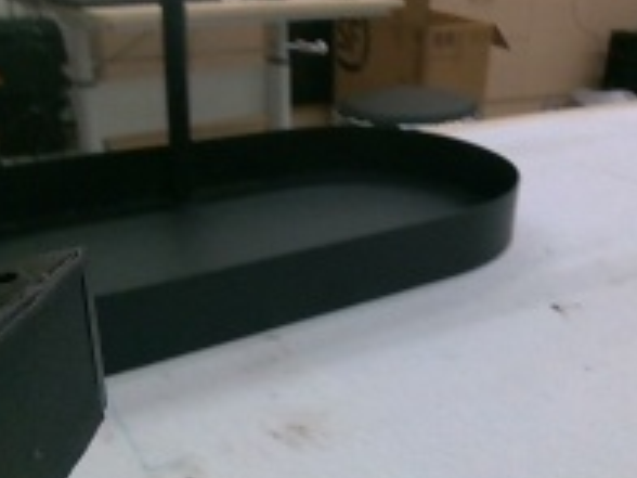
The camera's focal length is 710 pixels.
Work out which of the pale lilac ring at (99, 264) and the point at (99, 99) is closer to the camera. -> I can't tell, because I don't see any pale lilac ring.
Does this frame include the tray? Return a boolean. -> true
